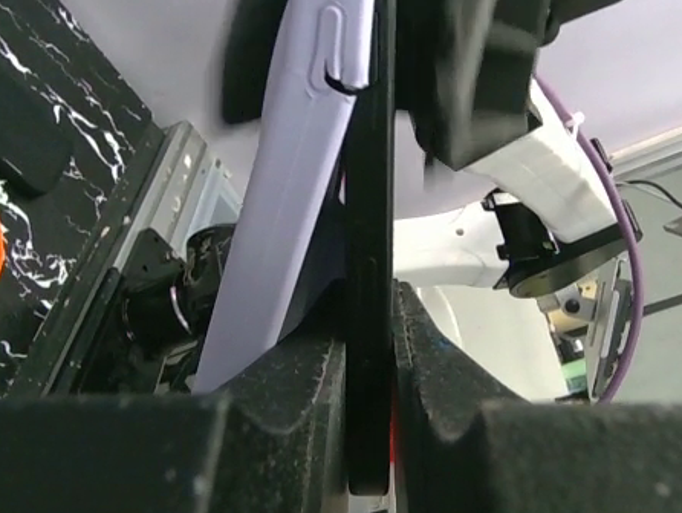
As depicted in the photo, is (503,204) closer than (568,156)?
No

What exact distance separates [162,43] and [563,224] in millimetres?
467

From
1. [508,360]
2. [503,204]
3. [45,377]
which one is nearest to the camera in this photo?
[45,377]

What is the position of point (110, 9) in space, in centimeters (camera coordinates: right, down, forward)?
(-24.0, -25.7, 62.3)

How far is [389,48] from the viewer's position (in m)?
0.09

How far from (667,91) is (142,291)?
627 millimetres

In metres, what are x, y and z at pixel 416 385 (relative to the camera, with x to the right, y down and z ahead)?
(0.011, 0.018, 0.083)

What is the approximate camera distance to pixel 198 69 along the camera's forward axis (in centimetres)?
67.7

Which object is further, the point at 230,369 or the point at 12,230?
the point at 12,230

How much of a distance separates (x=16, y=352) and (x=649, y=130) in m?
0.72

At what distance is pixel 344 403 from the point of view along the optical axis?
0.11m

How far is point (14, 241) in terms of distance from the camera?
1.490 ft

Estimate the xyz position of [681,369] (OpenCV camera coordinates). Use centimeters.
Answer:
(150.8, 50.3, 258.1)

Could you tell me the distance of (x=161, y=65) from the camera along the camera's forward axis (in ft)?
2.20

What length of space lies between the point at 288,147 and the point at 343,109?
0.01 metres

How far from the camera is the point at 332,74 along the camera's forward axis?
0.09m

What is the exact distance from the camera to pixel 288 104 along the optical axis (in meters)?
0.09

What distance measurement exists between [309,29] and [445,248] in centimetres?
41.8

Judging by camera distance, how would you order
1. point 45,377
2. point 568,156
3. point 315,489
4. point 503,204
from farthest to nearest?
1. point 503,204
2. point 45,377
3. point 568,156
4. point 315,489

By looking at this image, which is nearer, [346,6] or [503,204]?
[346,6]

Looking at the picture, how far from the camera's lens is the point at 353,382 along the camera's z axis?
0.349 ft

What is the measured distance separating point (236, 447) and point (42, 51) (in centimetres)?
60.8

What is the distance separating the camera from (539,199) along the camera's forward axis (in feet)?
1.35
